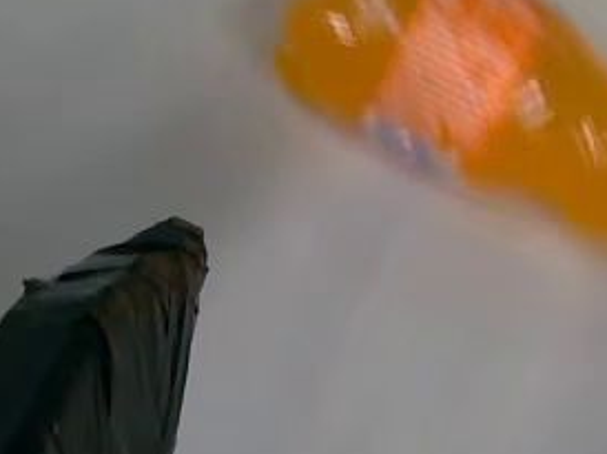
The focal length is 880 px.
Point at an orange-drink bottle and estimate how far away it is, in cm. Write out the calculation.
Position in the image: (413, 43)
Edges: (486, 189), (575, 28)
Apparent size = √((575 − 486)² + (189 − 28)²) = 184 px
Actual size ≈ 5.2 cm
Depth = focal length × actual size / apparent size = 880 × 5.2 / 184 = 24.9 cm
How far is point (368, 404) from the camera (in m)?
0.193
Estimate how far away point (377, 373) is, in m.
0.199
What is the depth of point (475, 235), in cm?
22.5
